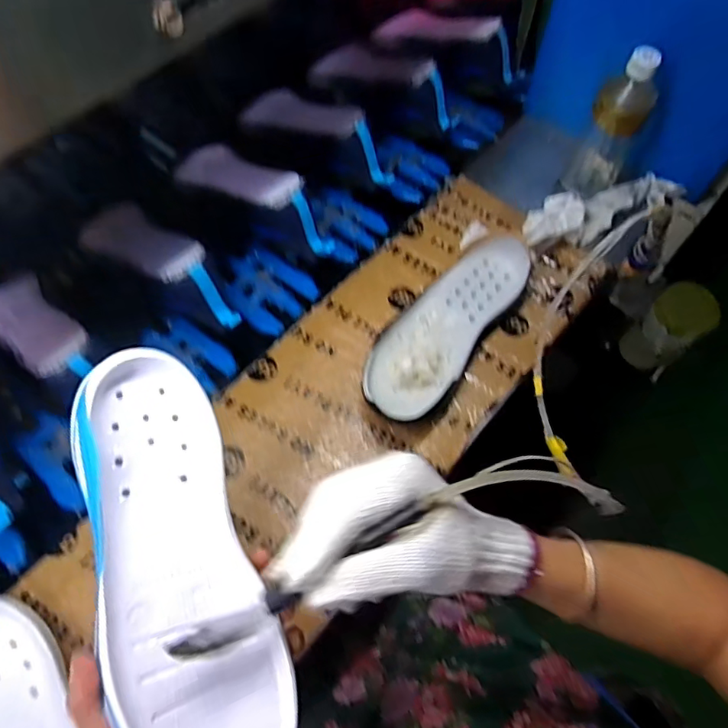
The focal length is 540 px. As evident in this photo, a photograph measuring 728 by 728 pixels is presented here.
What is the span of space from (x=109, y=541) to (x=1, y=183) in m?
0.65

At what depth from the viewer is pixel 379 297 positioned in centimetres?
63.5

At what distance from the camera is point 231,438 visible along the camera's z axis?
55.6 centimetres

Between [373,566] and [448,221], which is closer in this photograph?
[373,566]

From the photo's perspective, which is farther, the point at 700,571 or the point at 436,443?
the point at 436,443

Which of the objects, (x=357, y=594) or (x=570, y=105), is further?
(x=570, y=105)

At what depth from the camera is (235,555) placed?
348 millimetres

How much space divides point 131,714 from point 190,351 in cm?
41.5

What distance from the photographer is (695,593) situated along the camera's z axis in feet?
1.20

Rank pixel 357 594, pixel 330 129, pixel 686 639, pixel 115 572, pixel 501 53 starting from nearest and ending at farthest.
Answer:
pixel 357 594
pixel 115 572
pixel 686 639
pixel 330 129
pixel 501 53

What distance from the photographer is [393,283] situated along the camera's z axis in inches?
25.33

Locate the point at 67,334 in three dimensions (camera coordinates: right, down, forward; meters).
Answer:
(-0.300, -0.030, 0.553)

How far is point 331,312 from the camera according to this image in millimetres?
626

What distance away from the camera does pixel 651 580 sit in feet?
1.20

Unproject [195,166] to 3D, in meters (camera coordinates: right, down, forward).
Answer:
(-0.221, -0.261, 0.717)

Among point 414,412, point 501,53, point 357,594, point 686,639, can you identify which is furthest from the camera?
point 501,53

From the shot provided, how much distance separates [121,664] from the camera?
11.96 inches

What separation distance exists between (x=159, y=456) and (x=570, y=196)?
57.5cm

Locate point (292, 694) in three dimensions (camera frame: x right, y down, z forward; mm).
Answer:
(-43, 200, 327)

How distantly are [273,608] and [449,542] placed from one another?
10.4 centimetres

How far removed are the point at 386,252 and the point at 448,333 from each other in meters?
0.14

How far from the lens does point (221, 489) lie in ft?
1.16

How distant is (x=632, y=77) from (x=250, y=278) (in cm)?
49.6
